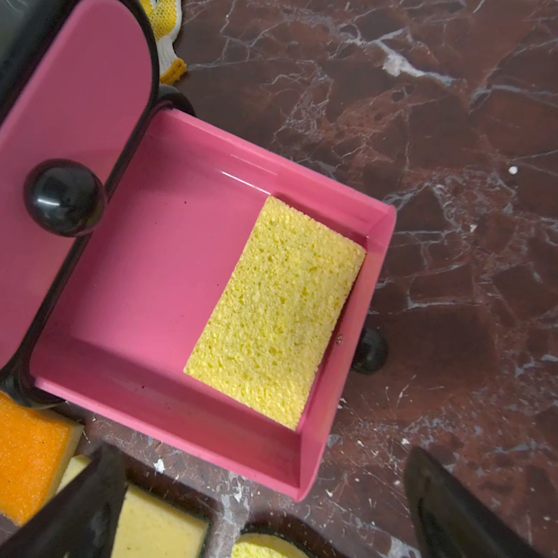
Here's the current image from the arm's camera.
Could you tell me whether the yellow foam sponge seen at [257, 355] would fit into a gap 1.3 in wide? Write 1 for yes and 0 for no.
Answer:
0
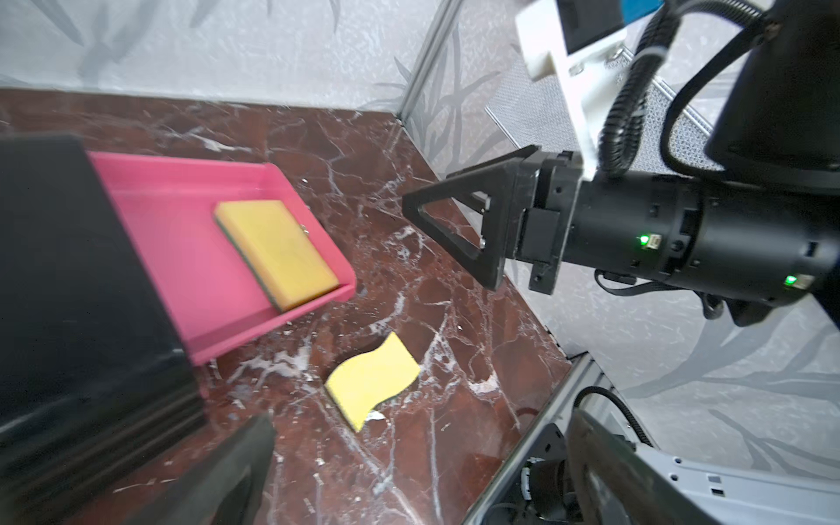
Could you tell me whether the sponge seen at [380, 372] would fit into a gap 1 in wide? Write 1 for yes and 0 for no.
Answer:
0
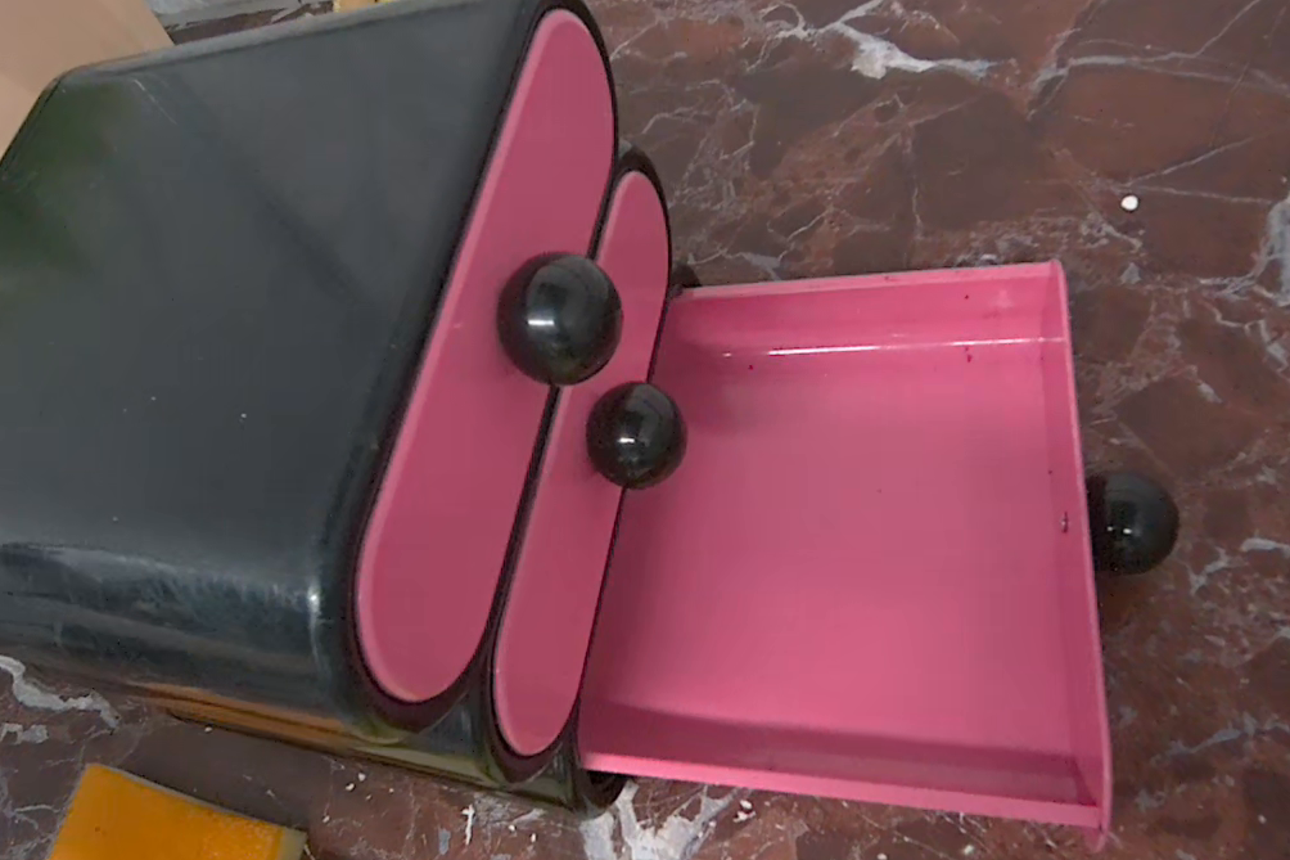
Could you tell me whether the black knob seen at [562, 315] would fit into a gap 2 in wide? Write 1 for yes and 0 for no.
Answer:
1
